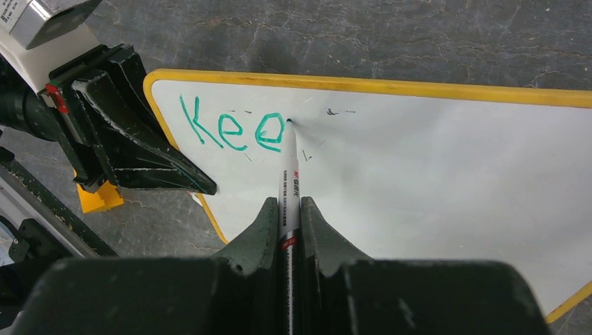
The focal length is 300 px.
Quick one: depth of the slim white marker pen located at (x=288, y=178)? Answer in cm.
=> 14.3 cm
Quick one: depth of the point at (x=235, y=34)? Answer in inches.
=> 14.4 in
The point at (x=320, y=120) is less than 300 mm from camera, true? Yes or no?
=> yes
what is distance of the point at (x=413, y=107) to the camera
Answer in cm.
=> 14.8 cm
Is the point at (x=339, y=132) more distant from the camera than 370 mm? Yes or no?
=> no
